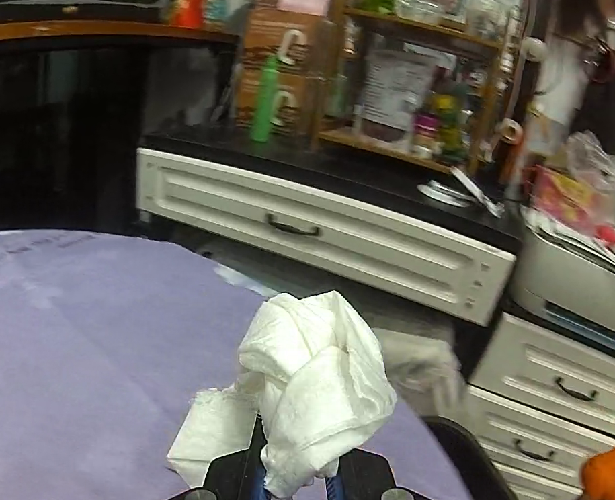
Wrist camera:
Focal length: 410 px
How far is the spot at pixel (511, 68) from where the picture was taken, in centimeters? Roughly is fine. It's 81 centimeters away.
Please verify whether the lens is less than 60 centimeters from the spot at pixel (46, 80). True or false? False.
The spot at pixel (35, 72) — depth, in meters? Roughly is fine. The camera is 1.45 meters from the spot at pixel (35, 72).
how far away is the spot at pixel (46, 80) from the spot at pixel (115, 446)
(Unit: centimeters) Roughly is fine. It comes to 186 centimeters.
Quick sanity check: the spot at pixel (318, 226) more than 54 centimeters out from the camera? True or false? True.
